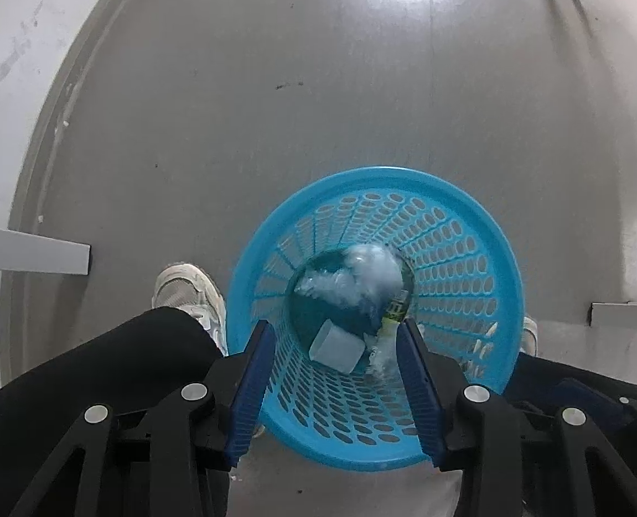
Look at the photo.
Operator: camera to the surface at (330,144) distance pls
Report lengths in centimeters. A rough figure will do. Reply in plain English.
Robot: The camera is separated from the surface at (330,144) by 54 cm.
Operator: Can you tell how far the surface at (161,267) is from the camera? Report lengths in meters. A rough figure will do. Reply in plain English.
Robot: From where the picture was taken, the surface at (161,267) is about 0.50 m away.
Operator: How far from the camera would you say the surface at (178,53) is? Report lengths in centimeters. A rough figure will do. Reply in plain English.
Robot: The camera sees the surface at (178,53) at a depth of 53 cm.
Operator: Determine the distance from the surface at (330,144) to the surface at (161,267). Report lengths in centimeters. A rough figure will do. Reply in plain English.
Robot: As the crow flies, the surface at (330,144) to the surface at (161,267) is 34 cm.
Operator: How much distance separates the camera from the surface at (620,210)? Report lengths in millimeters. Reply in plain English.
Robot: The range from the camera to the surface at (620,210) is 586 mm.
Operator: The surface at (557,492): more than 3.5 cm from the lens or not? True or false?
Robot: true
